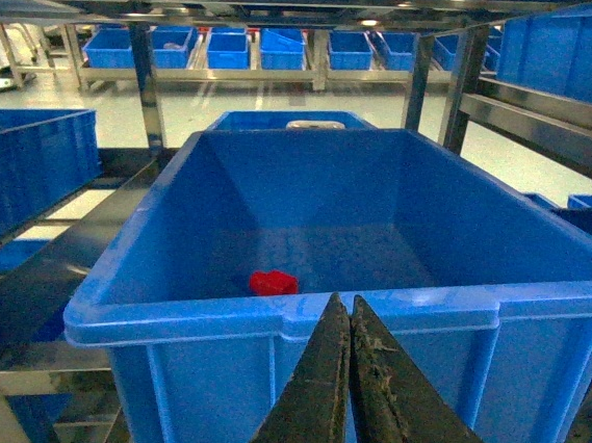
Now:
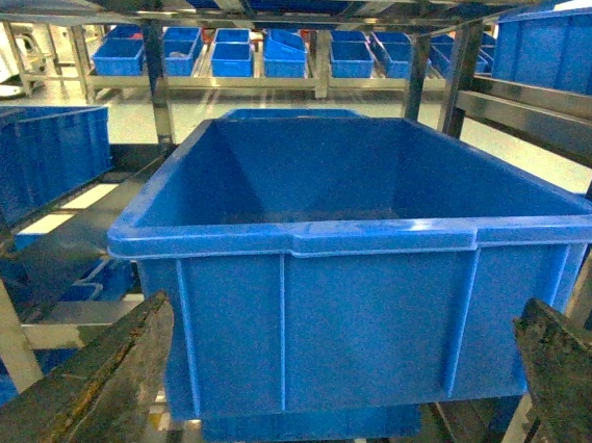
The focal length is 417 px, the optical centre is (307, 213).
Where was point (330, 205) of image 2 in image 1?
[328, 221]
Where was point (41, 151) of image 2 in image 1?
[21, 163]
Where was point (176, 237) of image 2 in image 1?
[145, 321]
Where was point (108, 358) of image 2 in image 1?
on the gripper
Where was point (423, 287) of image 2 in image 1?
[435, 363]
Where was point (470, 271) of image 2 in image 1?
[490, 347]
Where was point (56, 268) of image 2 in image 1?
[33, 300]
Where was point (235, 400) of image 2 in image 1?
out of view
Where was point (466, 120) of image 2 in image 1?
[471, 123]
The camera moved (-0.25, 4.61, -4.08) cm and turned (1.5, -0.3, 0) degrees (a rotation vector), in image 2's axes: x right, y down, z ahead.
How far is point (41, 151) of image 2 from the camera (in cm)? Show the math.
Match in image 1: (21, 163)
Lens distortion: small
Corrected for the turn = (21, 163) rotated by (-1.5, 0.3, 0) degrees = (25, 174)
Parallax in y = 174 − 151 = 23 px
Pixels from centre = 174 − 213 = -39 px
Depth = (focal length × move down − pixels from centre × move ahead) / parallax = (417 × 4.61 − (-39) × (-4.08)) / 23 = (1922.37 − 159.12) / 23 = 1763.25 / 23 = 76.7 cm
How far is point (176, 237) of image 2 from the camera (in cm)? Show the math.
Match in image 1: (145, 321)
Lens distortion: small
Corrected for the turn = (145, 321) rotated by (-1.5, 0.3, 0) degrees = (146, 332)
Parallax in y = 332 − 237 = 95 px
Pixels from centre = 332 − 213 = 119 px
Depth = (focal length × move down − pixels from centre × move ahead) / parallax = (417 × 4.61 − 119 × (-4.08)) / 95 = (1922.37 − (-485.52)) / 95 = 2407.89 / 95 = 25.3 cm
